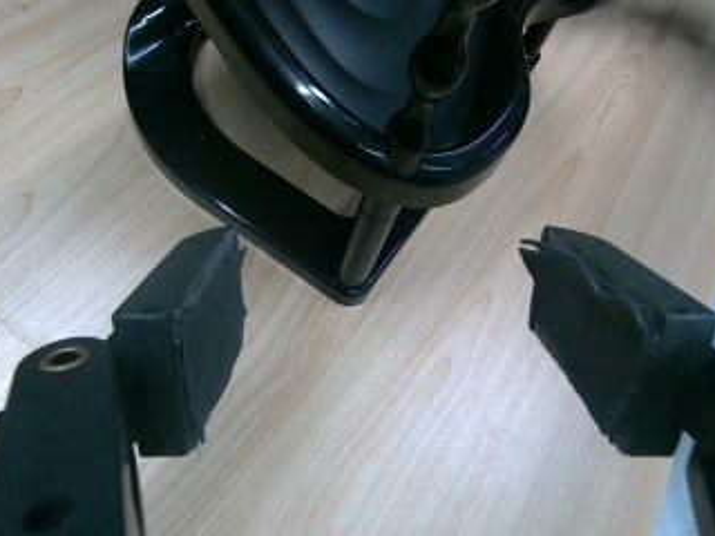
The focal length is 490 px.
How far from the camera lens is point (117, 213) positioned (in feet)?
0.841

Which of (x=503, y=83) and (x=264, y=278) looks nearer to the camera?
(x=503, y=83)

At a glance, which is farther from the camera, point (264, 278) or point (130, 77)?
point (130, 77)

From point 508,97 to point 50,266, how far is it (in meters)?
0.226

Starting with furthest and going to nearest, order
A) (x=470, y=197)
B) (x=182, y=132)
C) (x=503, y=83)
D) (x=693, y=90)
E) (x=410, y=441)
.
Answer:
1. (x=693, y=90)
2. (x=470, y=197)
3. (x=182, y=132)
4. (x=410, y=441)
5. (x=503, y=83)

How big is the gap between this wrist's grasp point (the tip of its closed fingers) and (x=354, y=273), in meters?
0.131

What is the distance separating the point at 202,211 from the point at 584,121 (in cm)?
28.5

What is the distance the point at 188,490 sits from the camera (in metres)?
0.205

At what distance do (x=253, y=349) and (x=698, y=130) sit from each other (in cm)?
38.6

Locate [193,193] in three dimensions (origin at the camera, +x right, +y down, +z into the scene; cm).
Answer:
(-9.0, -4.1, 26.4)

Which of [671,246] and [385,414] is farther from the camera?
[671,246]

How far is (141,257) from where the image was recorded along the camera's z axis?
24.8cm

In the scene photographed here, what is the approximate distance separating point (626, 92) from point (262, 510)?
402 millimetres

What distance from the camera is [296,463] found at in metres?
0.219

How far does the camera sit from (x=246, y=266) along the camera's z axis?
25.8 centimetres

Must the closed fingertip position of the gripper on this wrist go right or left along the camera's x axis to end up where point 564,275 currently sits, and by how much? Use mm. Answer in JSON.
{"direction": "right", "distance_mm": 36}

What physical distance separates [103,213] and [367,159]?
0.165 m

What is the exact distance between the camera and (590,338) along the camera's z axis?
8.5 centimetres

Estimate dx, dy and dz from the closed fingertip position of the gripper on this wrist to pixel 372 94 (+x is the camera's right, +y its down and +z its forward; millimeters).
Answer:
(1, -58, 67)

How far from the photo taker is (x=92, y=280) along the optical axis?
238 mm

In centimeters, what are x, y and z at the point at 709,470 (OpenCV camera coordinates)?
(4.8, 2.8, 6.6)

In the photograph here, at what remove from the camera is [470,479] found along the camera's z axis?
0.757 feet

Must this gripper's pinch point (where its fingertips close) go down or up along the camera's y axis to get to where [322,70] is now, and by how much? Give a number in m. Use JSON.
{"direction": "up", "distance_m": 0.062}

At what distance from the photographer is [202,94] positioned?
0.302 meters

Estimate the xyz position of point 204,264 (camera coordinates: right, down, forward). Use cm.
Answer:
(-2.8, -0.1, 8.8)

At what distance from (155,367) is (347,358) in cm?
17.7

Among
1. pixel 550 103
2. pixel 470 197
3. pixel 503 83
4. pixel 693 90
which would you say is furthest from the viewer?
pixel 693 90
